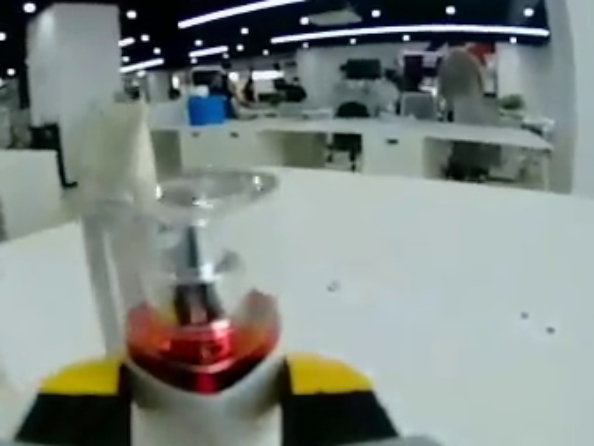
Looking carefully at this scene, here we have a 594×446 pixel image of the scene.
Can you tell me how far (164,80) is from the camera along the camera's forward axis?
4.96 metres

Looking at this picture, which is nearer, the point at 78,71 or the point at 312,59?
the point at 78,71

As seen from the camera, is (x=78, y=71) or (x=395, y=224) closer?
(x=395, y=224)

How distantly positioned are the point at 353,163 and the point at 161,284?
3.52 metres

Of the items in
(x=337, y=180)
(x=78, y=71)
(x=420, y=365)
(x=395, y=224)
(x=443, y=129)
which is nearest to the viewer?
(x=420, y=365)

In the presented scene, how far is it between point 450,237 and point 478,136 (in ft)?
6.11

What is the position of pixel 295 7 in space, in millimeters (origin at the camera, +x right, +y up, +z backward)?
(130, 3317, -5085)

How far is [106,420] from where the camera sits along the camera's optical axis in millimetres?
66

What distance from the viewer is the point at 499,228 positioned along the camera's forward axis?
1.720 feet

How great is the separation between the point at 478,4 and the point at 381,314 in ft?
20.49

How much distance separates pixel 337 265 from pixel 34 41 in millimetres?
5182

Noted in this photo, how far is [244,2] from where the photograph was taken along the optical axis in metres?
4.75

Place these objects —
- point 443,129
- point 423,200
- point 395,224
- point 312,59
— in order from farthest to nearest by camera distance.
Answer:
point 312,59 → point 443,129 → point 423,200 → point 395,224

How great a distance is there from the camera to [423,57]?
4.12 metres

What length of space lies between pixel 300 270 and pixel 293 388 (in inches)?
12.90

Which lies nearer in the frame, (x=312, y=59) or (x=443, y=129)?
(x=443, y=129)

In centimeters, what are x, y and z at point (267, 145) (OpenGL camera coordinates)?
(-21.1, 56.6, -265.6)

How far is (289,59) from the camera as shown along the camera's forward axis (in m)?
5.33

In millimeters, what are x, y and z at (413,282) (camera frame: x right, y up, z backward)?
(126, -64, -378)

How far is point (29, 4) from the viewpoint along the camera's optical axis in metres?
3.22

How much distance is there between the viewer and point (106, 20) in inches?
151.45

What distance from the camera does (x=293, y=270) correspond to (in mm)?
414

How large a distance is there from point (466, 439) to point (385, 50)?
6.10 meters
